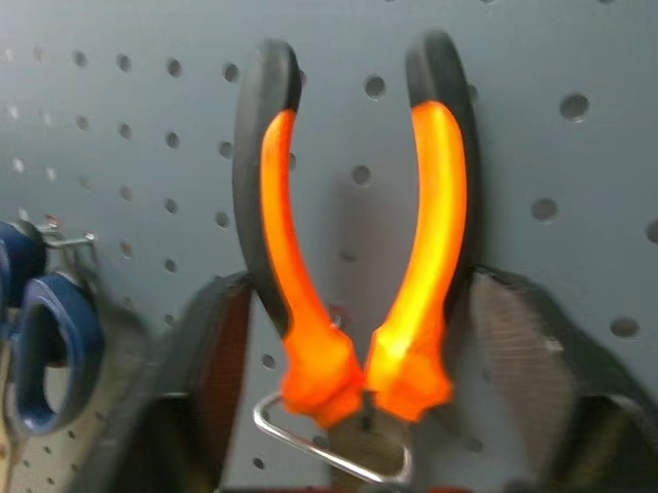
**Question:** In this picture, how far from the camera is point [42, 114]?
**Answer:** 0.178 meters

**Question:** In this picture, how far from the camera is point [497, 312]?
**Answer:** 0.087 meters

**Question:** In this picture, how far from the camera is point [574, 262]?
**Answer:** 0.103 meters

